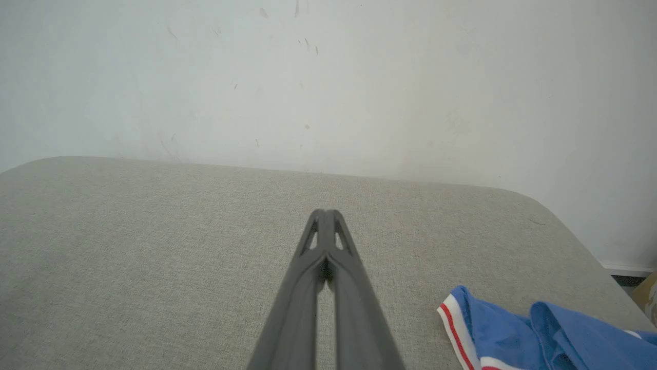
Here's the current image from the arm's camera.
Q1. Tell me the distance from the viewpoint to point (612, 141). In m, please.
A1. approximately 0.498 meters

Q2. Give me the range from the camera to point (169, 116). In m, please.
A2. approximately 0.615 meters

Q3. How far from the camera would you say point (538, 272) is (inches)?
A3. approximately 10.9 inches

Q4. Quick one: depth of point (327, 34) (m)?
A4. approximately 0.487 meters

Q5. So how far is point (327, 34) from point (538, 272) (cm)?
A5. approximately 50.0 centimeters

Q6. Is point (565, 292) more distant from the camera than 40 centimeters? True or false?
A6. false

